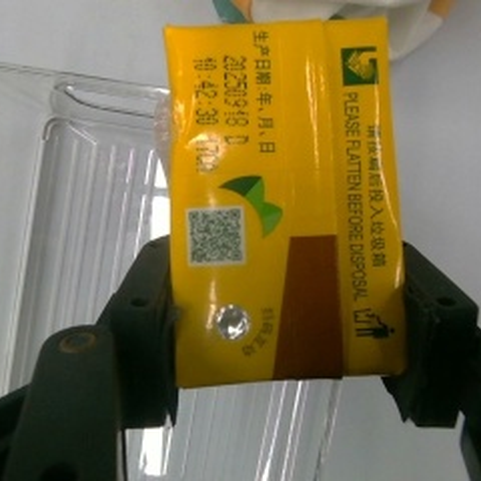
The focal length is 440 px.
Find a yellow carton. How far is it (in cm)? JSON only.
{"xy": [287, 253], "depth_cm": 8.1}
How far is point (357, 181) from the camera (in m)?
0.081
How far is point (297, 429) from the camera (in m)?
0.229
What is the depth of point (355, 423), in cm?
22.9
